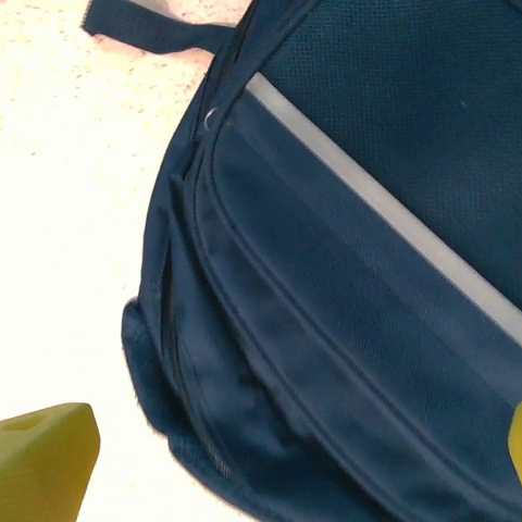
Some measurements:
- Suppose a sheet of paper hides the photo's left half. Would most of the strap @ (122, 21) be hidden?
- yes
- Is the strap @ (122, 21)'s pixel x-coordinate less than half the image width?
- yes
